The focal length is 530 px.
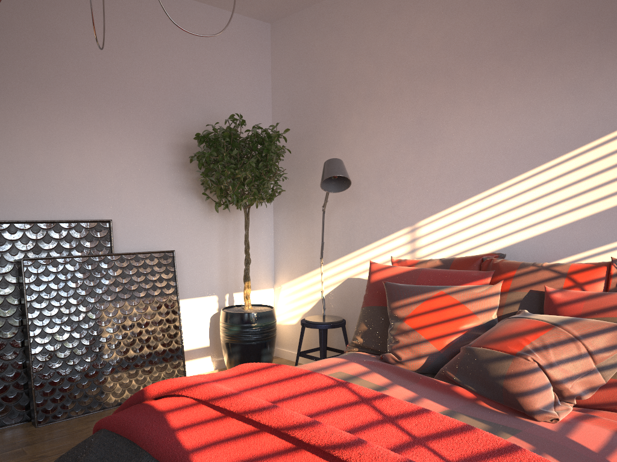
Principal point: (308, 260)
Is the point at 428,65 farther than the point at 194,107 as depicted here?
No

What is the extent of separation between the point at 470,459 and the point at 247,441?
680mm

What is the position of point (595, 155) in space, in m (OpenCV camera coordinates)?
(1.49, -0.54, 2.77)

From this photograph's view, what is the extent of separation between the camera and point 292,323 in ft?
15.2

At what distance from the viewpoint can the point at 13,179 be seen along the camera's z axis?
10.9 feet

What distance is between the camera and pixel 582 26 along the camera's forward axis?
2775 mm

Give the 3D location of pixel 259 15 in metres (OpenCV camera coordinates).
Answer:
(-0.40, -2.02, 4.40)

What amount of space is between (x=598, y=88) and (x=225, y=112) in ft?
8.88

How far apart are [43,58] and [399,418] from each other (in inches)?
124

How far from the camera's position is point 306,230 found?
4.42m

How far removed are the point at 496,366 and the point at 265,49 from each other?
353 cm

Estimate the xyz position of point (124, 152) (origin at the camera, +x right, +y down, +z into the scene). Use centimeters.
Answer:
(-130, -76, 378)

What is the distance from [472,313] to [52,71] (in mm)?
2969

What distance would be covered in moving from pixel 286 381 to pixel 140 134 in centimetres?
251

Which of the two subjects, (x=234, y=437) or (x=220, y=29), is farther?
(x=220, y=29)

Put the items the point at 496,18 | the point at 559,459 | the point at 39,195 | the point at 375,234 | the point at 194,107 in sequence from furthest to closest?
the point at 194,107 → the point at 375,234 → the point at 39,195 → the point at 496,18 → the point at 559,459

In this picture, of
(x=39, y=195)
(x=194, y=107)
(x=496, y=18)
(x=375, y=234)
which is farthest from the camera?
(x=194, y=107)

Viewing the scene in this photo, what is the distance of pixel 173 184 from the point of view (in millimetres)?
4047

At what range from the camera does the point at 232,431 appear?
1.77m

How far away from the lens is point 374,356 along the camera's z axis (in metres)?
2.74

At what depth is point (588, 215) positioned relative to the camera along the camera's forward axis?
2.81 m

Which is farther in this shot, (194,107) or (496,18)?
(194,107)

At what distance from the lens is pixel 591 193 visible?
2.79 meters
